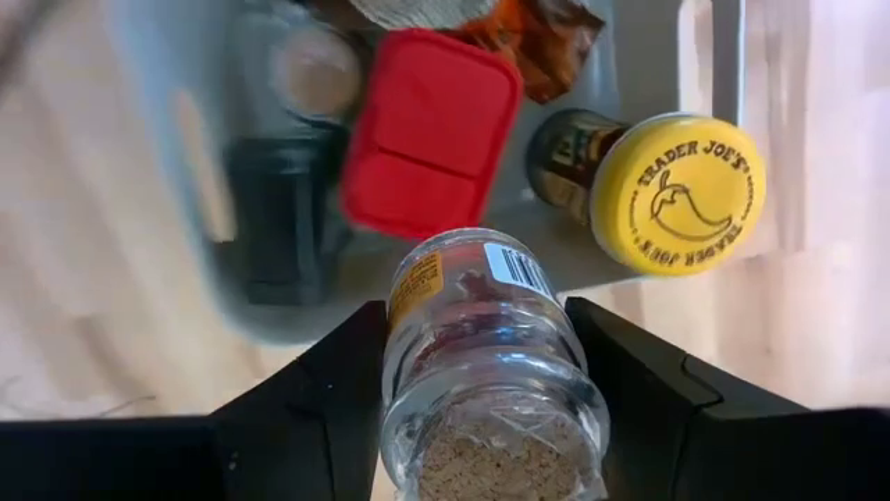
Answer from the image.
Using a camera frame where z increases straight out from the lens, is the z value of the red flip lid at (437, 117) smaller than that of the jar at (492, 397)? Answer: no
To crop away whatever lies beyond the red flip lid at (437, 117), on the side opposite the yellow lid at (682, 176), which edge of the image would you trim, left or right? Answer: left
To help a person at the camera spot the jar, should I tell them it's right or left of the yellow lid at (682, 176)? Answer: left
